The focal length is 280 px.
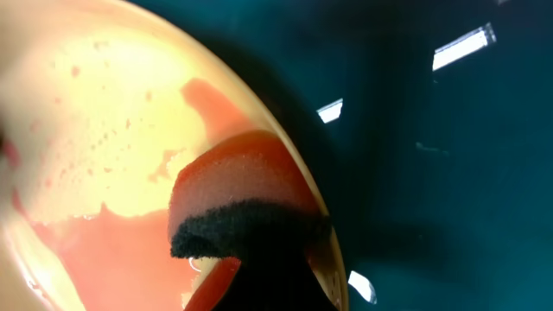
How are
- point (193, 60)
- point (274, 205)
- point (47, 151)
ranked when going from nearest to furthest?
point (274, 205)
point (193, 60)
point (47, 151)

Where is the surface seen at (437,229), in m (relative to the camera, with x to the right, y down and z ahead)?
(0.052, 0.024, 0.088)

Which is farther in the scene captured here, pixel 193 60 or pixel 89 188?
pixel 89 188

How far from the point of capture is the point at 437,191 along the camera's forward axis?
85 millimetres

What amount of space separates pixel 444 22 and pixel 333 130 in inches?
1.60

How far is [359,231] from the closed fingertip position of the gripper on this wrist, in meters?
0.03

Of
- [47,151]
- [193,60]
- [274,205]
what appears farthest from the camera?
[47,151]

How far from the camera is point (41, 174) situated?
4.79 inches

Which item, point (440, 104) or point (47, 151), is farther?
point (47, 151)

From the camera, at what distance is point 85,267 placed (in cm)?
13.3

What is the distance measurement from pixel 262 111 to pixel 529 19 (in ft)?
0.24

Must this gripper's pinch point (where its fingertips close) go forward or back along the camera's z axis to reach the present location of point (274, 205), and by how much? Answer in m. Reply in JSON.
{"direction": "back", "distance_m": 0.023}

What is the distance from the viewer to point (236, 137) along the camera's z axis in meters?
0.09

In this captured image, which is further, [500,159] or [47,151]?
[47,151]

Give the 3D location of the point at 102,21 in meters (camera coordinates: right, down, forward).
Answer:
(-0.059, -0.046, 0.095)

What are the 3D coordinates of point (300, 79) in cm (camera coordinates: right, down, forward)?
(0.8, -2.3, 8.7)

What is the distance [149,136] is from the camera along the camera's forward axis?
0.10 metres

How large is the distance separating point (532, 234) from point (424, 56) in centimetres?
6.1

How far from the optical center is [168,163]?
0.344ft

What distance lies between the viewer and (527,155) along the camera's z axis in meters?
0.08

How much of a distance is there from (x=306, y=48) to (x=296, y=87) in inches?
0.47

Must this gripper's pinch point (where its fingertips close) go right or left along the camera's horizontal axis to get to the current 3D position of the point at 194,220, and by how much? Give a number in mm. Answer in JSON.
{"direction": "left", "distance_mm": 21}

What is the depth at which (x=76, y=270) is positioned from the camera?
0.14 m

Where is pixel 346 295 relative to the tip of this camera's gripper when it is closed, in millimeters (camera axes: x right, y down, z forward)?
(27, 17, 8)

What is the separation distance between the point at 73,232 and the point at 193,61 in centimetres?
10.0

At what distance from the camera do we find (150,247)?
4.65 inches

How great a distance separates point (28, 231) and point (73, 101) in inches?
2.98
